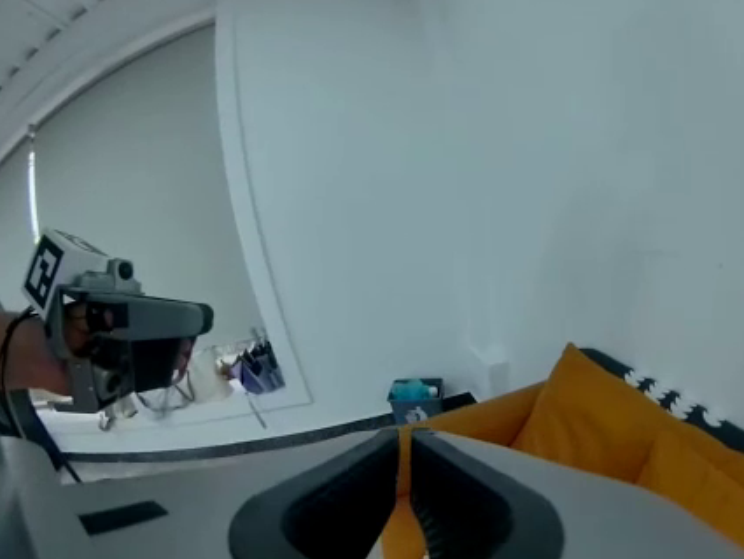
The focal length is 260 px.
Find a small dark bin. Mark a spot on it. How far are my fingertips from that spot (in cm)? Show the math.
Where the fingertips would meet: at (389, 415), depth ≈ 10.7 cm
Small dark bin: at (407, 410), depth ≈ 124.5 cm
Ahead = object depth - fingertip depth = 124.5 - 10.7 = 113.8 cm
Right of the fingertips ≈ 1.2 cm
Down from the fingertips ≈ 54.1 cm
Distance = sqrt(ahead^2 + right^2 + down^2) = sqrt(113.8^2 + 1.2^2 + 54.1^2) = 126.0 cm
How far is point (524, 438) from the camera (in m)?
0.631
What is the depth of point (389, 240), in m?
1.237
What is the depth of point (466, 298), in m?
1.453
